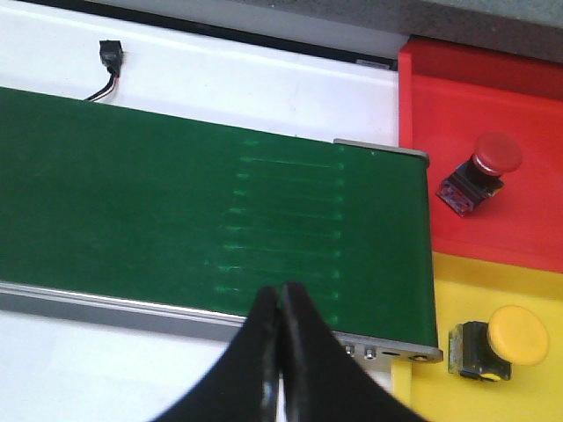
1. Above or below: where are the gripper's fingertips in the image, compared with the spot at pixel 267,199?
Below.
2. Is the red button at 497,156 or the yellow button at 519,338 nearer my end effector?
The yellow button.
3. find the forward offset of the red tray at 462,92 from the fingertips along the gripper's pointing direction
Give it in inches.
15.8 inches.
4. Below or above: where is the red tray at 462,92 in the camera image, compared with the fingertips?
Above.
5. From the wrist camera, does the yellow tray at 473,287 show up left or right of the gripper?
Right.
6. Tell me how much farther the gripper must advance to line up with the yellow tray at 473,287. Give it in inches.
8.7 inches.
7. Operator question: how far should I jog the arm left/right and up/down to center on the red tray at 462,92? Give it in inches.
Right: 7.8 inches, then up: 0.5 inches.
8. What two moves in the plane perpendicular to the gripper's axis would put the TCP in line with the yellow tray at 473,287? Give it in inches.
Right: 6.3 inches, then down: 5.0 inches.
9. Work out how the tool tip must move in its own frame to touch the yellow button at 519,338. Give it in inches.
Right: 5.8 inches, then down: 4.2 inches, then forward: 5.1 inches.
